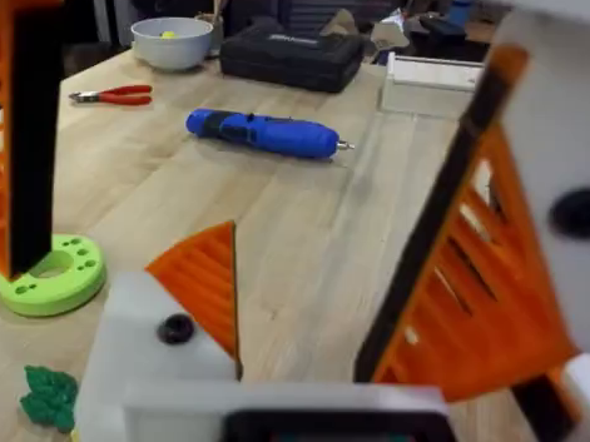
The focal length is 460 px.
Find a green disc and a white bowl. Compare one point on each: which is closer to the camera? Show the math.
Green disc: pixel (60, 284), depth ~ 37.5 cm
White bowl: pixel (177, 53), depth ~ 81.6 cm
Depths: 37.5 < 81.6
Closer to the camera: green disc
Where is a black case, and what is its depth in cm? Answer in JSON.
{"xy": [313, 64], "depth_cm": 76.4}
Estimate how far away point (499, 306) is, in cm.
12.3
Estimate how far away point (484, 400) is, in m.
0.320
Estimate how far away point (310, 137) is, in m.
0.567
